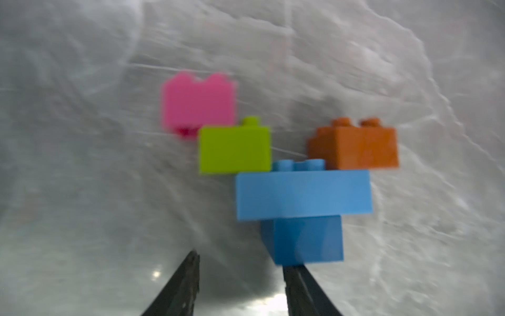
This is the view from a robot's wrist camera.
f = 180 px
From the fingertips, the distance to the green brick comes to 5.6 cm.
